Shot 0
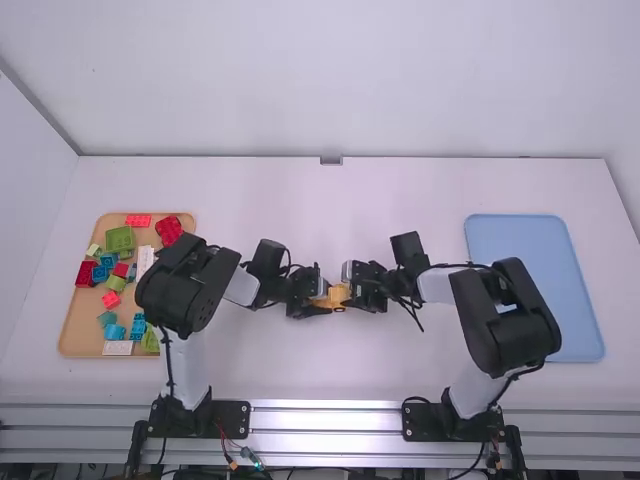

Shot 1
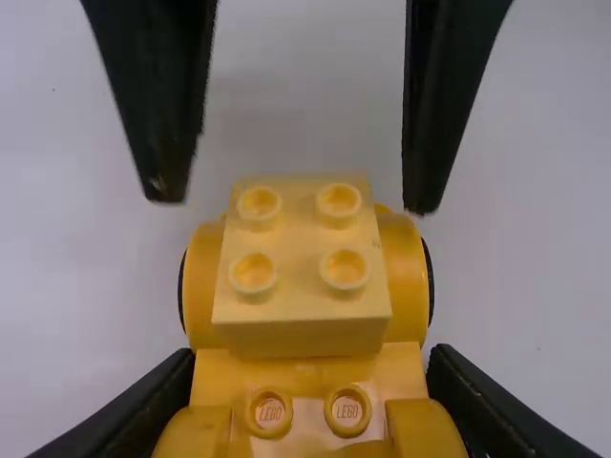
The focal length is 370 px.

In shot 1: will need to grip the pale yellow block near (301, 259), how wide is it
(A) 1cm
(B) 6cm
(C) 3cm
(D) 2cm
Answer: C
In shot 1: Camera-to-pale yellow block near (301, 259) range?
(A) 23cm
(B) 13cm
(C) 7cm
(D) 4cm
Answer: C
